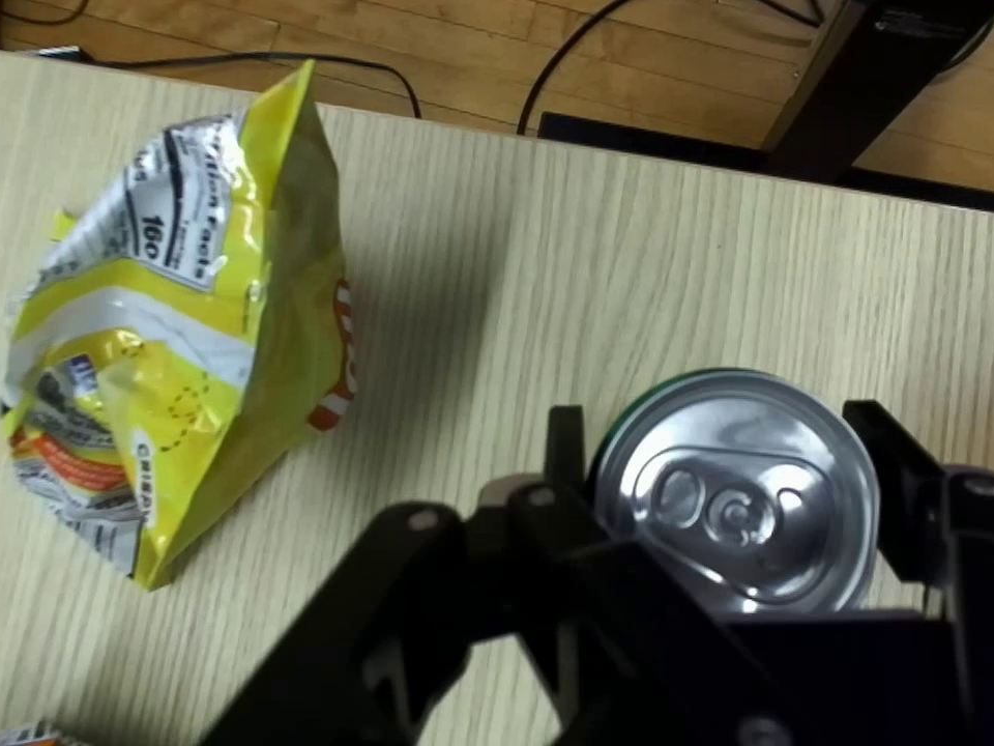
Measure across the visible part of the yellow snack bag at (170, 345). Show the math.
Real span ~ 12.2 cm
Opposite edges: (22, 485), (338, 187)
Span in pixels = sqrt((338 - 22)**2 + (485 - 187)**2) = 434 px
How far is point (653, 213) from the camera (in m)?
0.265
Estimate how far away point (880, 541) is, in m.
0.147
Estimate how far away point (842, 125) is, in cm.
64.1
